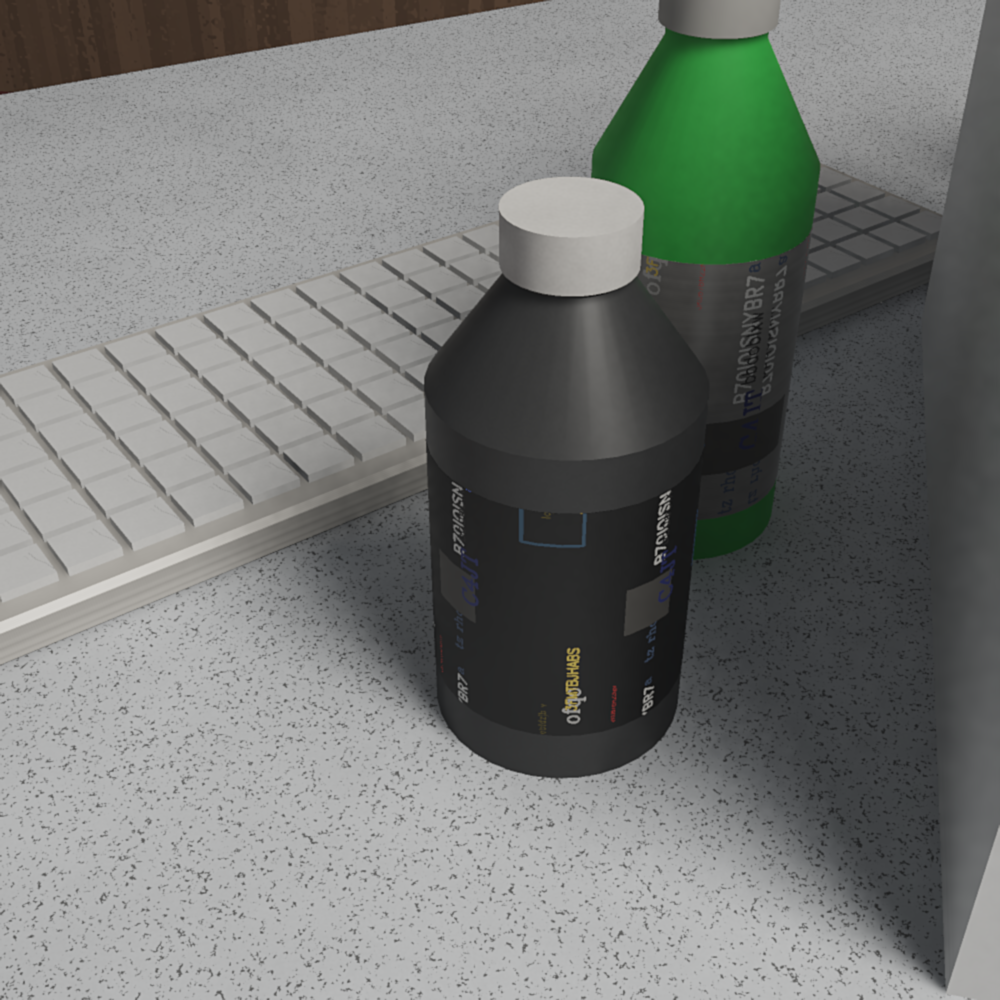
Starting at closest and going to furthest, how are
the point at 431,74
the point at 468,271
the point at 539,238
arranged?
the point at 539,238 < the point at 468,271 < the point at 431,74

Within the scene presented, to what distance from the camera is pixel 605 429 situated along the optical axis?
11.08 inches

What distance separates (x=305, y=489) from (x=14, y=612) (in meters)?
0.091

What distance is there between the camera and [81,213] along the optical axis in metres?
0.607

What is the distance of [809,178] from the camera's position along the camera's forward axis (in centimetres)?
35.0

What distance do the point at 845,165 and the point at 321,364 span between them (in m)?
0.307

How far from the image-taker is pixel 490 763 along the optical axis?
0.341 metres

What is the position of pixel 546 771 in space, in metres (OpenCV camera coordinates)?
(0.011, 0.067, 0.336)

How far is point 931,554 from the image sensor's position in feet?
1.327

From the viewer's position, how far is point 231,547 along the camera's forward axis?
0.397 m

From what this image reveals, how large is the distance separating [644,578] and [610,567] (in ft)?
0.036

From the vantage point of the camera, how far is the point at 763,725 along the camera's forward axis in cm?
35.2

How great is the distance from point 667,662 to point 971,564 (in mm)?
77

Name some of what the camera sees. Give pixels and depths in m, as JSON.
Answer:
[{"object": "bottle", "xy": [723, 235], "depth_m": 0.345}]

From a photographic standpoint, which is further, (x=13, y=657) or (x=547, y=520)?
(x=13, y=657)

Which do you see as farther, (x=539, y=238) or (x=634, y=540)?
(x=634, y=540)

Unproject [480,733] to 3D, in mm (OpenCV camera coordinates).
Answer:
(-5, 58, 338)

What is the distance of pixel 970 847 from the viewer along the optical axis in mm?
283
